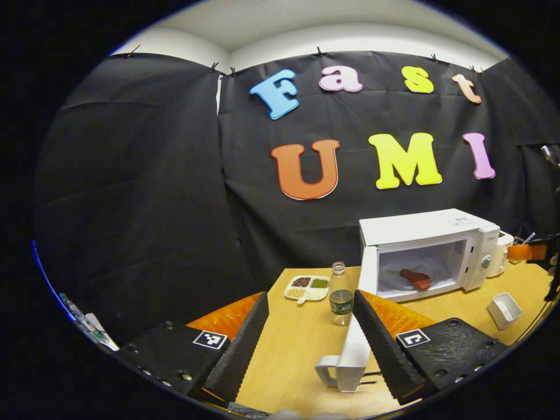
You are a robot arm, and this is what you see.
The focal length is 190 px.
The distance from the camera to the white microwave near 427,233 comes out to 0.33 meters.
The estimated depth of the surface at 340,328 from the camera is 0.36 meters.
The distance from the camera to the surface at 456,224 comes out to 0.33 meters.
